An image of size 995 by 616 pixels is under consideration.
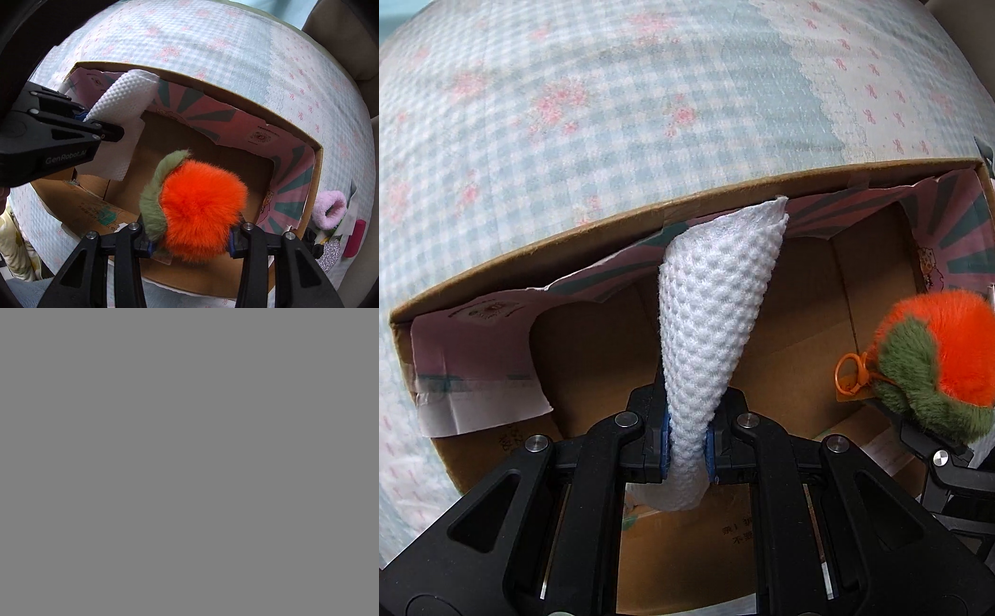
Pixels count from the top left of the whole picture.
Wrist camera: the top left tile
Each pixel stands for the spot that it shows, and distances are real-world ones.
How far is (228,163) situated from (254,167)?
3.9cm

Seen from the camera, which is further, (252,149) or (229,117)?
(252,149)

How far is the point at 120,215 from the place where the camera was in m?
0.16

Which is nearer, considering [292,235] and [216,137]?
[292,235]

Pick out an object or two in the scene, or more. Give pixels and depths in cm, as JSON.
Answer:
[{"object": "orange pom-pom keychain", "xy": [204, 201], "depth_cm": 7.8}]

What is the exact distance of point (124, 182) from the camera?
19.3 cm

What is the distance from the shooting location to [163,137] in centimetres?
19.8

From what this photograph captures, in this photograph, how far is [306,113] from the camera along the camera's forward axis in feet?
0.66

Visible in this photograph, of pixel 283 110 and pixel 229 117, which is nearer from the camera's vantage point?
pixel 229 117

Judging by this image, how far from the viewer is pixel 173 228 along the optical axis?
0.07 metres

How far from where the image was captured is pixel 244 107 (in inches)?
4.28

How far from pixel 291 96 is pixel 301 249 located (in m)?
0.27

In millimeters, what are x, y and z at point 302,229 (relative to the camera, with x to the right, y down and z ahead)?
(103, 61, 92)

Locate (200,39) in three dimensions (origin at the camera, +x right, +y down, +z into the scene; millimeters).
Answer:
(22, -259, 225)

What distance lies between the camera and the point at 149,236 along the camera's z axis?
0.234 ft

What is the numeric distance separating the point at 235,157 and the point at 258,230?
0.13 m

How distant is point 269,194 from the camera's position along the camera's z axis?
0.572 ft

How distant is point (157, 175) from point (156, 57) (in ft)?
0.83
